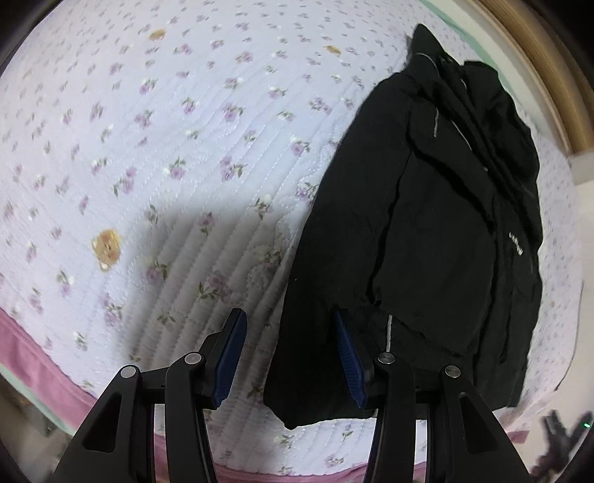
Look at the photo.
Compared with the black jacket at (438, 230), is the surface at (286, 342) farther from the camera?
No.
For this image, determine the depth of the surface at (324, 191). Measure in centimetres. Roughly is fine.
14 cm.
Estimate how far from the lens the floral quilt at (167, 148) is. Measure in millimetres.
122 mm.
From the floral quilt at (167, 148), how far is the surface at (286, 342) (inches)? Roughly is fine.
6 in.
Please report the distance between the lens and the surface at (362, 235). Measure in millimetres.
138 mm.
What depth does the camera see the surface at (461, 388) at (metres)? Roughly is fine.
0.05 m.
